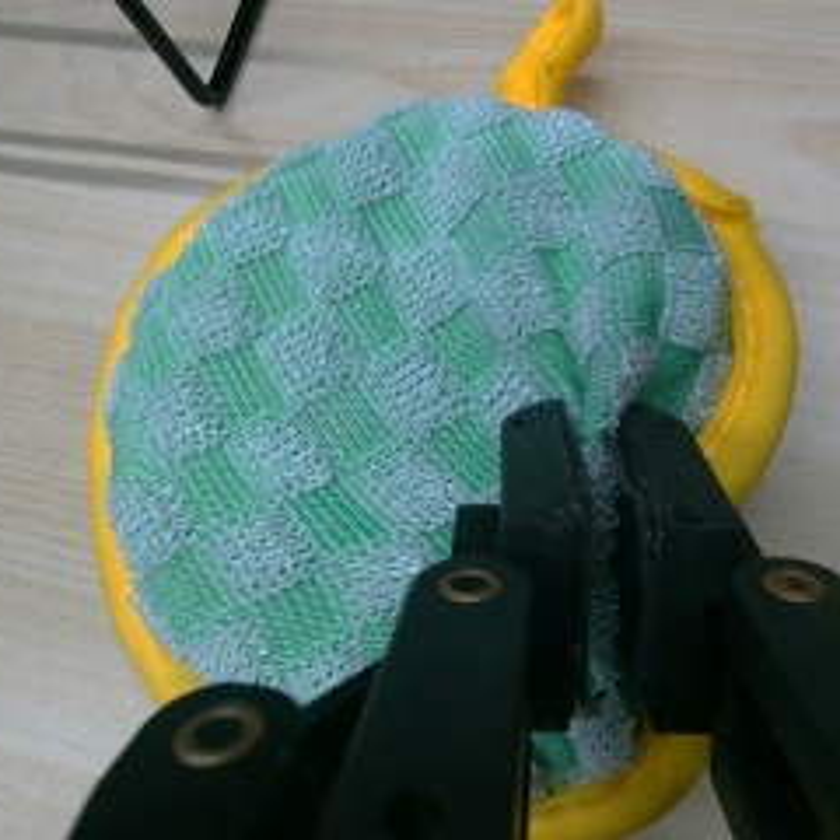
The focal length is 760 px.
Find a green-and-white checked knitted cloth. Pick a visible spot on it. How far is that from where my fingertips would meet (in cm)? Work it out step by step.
Where the fingertips would meet: pixel (580, 463), depth ~ 11.2 cm
Green-and-white checked knitted cloth: pixel (323, 442), depth ~ 10.1 cm
Ahead = object depth - fingertip depth = 10.1 - 11.2 = -1.1 cm
Right of the fingertips ~ -3.5 cm
Down from the fingertips ~ -0.3 cm
Distance = sqrt(ahead**2 + right**2 + down**2) = sqrt((-1.1)**2 + (-3.5)**2 + (-0.3)**2) = 3.7 cm
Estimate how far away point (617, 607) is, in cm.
9.0
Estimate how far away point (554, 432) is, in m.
0.094
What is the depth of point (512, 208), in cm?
10.8
